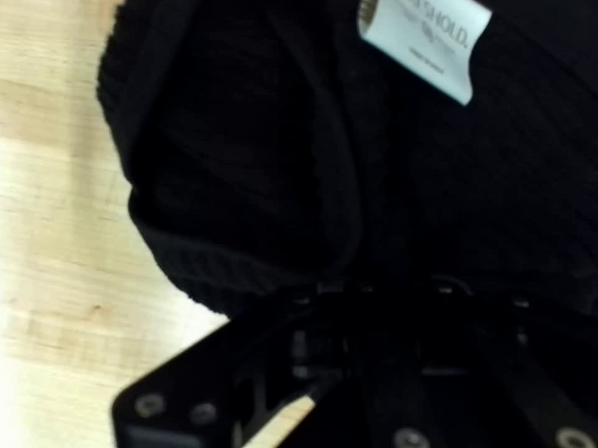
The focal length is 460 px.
1. Measure how far the surface at (210, 415) and the towel at (249, 162) are from each other.
(A) 20.1 cm
(B) 10.1 cm
(C) 14.2 cm
(B) 10.1 cm
2. Please report the distance between the lens and the towel at (249, 162).
(A) 10.3 cm
(B) 16.8 cm
(B) 16.8 cm
3. Is the surface at (558, 256) farther from the camera than the surface at (210, 415)?
(A) No
(B) Yes
(B) Yes
